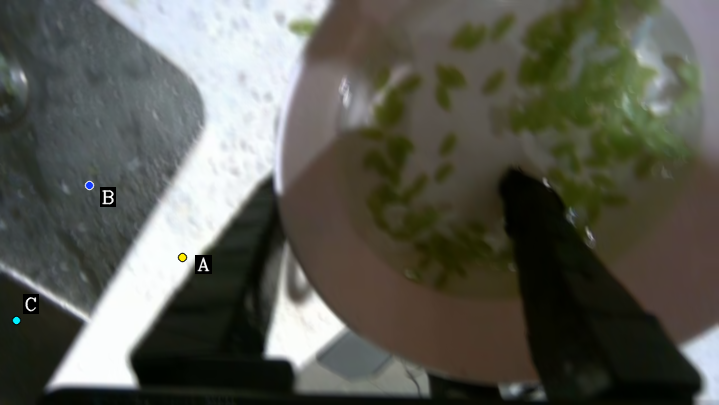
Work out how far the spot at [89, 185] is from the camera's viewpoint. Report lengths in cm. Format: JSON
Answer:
{"result_cm": 41.3}
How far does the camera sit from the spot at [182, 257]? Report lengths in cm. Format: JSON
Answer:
{"result_cm": 15.7}
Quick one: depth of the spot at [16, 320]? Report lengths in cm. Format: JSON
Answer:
{"result_cm": 46.5}
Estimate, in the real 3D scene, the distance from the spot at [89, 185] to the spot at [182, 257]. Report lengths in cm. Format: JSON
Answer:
{"result_cm": 34.9}
